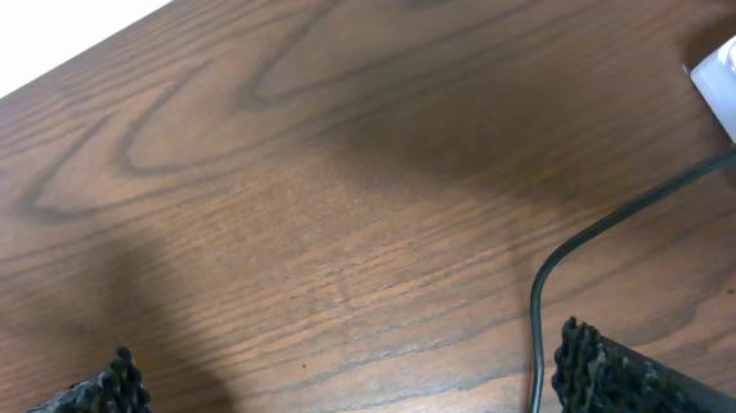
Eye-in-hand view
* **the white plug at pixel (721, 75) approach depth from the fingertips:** 15.2cm
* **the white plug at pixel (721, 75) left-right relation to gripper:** right
